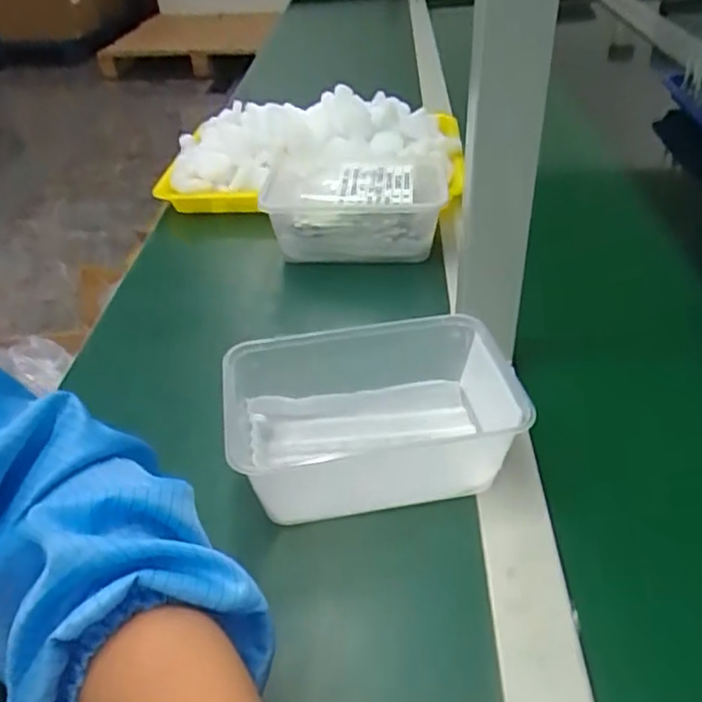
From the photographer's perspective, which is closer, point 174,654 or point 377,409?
point 174,654

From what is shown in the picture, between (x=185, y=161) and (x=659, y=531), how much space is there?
0.613 m

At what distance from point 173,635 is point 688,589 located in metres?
0.490

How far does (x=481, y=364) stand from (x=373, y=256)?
0.207 meters

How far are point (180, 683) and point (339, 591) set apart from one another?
0.164m

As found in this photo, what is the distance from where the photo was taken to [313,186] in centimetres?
60.0

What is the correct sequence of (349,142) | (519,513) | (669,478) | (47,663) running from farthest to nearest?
(349,142) > (669,478) > (519,513) > (47,663)

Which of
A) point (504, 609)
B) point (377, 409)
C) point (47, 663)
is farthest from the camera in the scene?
point (377, 409)

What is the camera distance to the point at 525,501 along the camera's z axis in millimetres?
386

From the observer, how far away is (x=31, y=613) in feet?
0.810

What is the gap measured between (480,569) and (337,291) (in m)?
0.320

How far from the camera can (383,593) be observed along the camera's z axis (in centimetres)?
37.3

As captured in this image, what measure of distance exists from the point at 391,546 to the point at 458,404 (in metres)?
0.116

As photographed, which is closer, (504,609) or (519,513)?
(504,609)

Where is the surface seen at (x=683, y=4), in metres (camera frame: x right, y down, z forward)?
(0.895, -0.932, 1.786)

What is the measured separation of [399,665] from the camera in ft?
1.168

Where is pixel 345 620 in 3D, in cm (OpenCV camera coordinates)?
(-0.3, 15.0, 37.0)

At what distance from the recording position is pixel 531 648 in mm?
326

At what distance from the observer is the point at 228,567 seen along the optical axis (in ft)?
0.874

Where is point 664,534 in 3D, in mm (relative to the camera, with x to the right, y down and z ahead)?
(259, 152, 548)

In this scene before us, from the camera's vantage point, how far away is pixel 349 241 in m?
0.584

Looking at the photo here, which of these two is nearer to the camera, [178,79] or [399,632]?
[399,632]

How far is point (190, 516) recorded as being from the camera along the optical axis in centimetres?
29.4
